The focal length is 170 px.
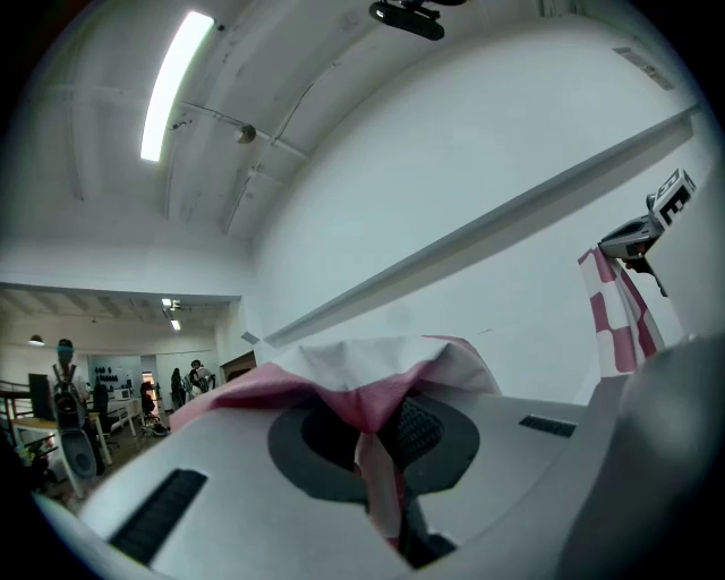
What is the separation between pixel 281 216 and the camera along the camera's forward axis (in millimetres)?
1789

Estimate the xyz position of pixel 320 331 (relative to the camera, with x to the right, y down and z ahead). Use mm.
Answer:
(-392, 383, 1496)

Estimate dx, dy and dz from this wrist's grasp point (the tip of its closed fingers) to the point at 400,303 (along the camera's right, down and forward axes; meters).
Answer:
(0.224, 0.034, 0.945)

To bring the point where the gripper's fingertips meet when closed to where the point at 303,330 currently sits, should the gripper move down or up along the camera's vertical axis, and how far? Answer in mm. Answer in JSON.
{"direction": "down", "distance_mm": 365}

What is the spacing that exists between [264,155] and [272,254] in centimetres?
107.9

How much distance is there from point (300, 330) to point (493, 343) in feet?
5.352

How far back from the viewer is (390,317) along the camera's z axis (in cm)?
108.9

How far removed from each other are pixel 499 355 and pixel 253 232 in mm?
3122

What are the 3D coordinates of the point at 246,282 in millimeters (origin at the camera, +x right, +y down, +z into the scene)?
(-1654, -92, 2147)

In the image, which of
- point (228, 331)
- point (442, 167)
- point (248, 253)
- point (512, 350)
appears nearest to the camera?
point (512, 350)

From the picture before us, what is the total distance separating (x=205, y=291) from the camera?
1.688m

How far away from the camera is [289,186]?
5.751 feet

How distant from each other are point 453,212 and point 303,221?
50.60 inches

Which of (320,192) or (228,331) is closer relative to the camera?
(320,192)

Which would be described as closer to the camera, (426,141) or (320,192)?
(426,141)

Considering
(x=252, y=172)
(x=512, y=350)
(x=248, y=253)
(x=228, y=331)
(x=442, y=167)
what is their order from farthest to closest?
(x=228, y=331)
(x=248, y=253)
(x=252, y=172)
(x=442, y=167)
(x=512, y=350)

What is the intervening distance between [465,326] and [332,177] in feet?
4.823

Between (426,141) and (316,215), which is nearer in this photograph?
(426,141)

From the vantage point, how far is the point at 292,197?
5.451ft

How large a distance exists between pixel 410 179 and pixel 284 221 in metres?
1.434

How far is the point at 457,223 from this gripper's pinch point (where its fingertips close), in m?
0.825

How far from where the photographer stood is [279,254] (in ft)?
5.748

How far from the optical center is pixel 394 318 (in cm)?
107.1

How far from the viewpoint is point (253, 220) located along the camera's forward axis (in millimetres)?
2090

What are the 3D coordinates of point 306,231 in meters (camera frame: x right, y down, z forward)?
(-0.509, -0.515, 1.444)

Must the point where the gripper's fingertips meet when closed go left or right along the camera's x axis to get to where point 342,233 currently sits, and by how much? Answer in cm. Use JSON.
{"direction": "left", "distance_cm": 15.4}

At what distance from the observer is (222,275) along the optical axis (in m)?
1.922
